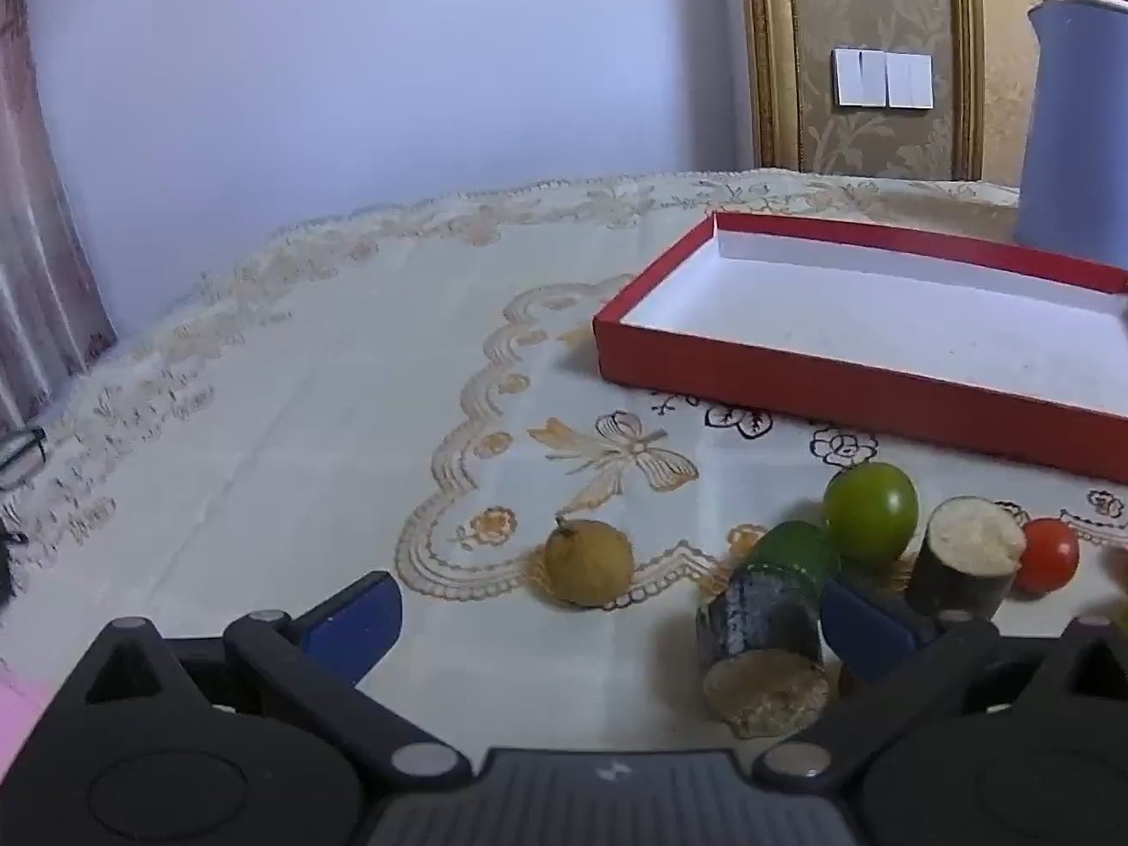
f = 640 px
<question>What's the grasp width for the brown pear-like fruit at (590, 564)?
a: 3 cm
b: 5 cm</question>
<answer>a</answer>
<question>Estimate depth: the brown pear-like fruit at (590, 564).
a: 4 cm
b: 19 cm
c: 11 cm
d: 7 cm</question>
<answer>b</answer>
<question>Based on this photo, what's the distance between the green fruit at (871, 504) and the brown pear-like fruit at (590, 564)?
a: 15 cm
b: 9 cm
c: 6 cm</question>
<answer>b</answer>
